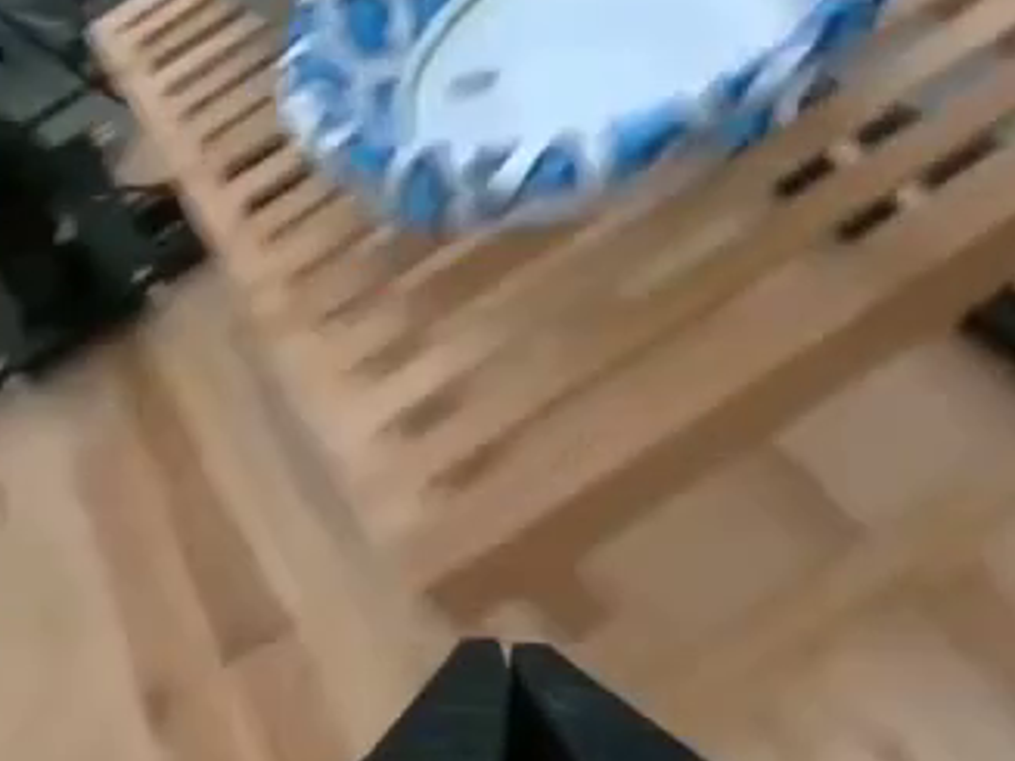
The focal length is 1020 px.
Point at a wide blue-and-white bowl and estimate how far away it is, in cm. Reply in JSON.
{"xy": [588, 45], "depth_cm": 33.5}
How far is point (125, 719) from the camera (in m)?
0.48
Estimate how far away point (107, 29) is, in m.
0.50
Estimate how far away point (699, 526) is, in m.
0.44
